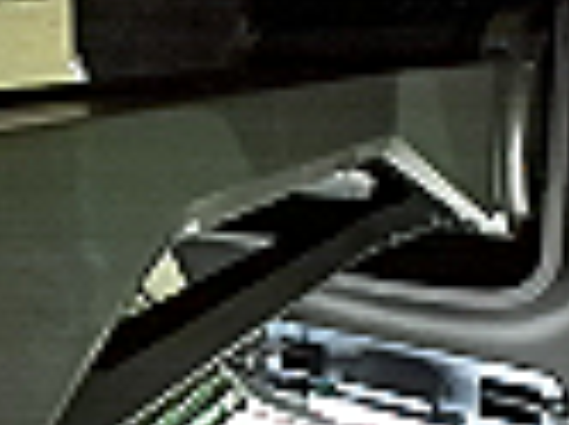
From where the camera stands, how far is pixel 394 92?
0.233 metres

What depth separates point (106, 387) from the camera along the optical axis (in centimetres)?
14.5

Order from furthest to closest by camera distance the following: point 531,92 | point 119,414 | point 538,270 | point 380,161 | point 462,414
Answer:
point 462,414 → point 538,270 → point 531,92 → point 380,161 → point 119,414

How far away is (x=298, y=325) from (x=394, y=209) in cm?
23.8

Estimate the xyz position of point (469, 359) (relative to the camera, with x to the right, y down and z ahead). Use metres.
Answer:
(0.128, 0.102, 0.414)

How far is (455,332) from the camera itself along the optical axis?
0.415 metres

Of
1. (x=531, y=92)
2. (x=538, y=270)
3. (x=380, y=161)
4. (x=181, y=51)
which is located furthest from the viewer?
(x=181, y=51)

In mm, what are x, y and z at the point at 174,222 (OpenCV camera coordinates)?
(-25, 2, 147)

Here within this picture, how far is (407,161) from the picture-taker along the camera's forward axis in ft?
0.835

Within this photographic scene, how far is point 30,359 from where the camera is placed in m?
0.117

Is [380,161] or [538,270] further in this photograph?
[538,270]

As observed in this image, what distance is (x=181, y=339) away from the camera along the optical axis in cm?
16.9

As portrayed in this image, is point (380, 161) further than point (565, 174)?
No

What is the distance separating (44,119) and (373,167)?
17.0 centimetres

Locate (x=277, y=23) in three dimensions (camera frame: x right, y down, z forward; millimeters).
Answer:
(-3, -125, 416)

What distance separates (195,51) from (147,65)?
0.168 feet

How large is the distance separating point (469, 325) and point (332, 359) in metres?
0.124

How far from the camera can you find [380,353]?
0.459 metres

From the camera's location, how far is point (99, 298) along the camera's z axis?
0.131 meters

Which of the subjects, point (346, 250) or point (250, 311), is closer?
point (250, 311)

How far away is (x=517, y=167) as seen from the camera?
30.8 centimetres

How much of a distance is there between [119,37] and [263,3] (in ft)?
0.495

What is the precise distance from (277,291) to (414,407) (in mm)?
283
